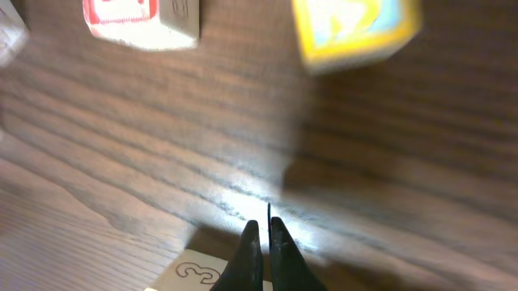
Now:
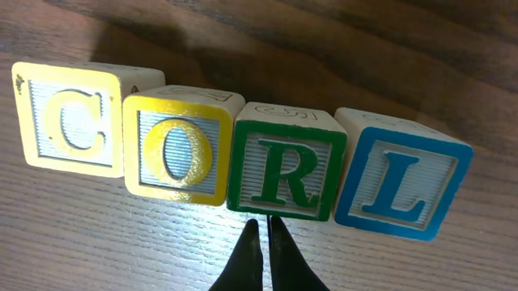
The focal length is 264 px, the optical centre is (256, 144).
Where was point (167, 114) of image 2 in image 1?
out of view
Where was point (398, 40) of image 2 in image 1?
[407, 259]
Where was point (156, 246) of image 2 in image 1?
out of view
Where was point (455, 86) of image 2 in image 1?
out of view
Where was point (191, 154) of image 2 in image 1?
out of view
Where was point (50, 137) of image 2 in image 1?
out of view
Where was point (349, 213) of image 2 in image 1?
out of view
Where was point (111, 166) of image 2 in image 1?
out of view
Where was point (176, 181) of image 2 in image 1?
out of view
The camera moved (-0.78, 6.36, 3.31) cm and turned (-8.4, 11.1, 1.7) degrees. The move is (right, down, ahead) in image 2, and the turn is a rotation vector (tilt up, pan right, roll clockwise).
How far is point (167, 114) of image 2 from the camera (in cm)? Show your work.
In image 1: out of view, so can't triangulate
Estimated depth ≈ 6.9 cm
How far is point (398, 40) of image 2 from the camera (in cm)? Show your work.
In image 1: (407, 259)
Lens distortion: small
Without the rotation = (407, 259) rotated by (8.4, -11.1, -1.7) degrees = (342, 205)
Shift in y = 205 - 40 = 165 px
Pixels from centre = 205 - 144 = 61 px
Depth = (focal length · move down - pixels from centre · move ahead) / shift = (264 · 6.36 - 61 · 3.31) / 165 = (1679.04 - 201.91) / 165 = 1477.13 / 165 = 9.0 cm
